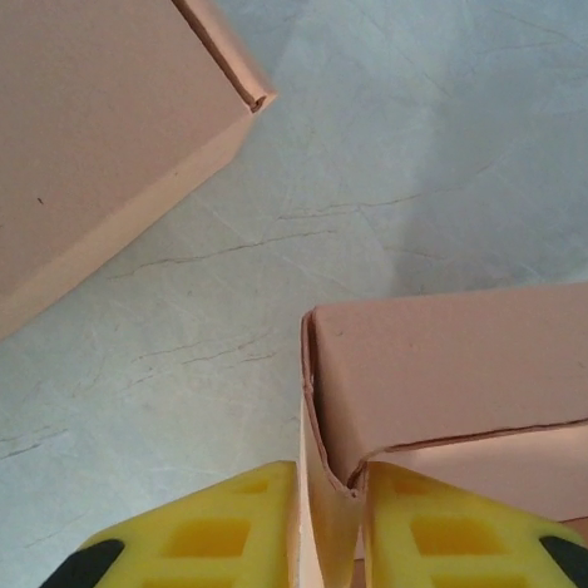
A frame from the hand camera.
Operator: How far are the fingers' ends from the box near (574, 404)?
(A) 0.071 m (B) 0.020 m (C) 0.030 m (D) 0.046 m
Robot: (D)
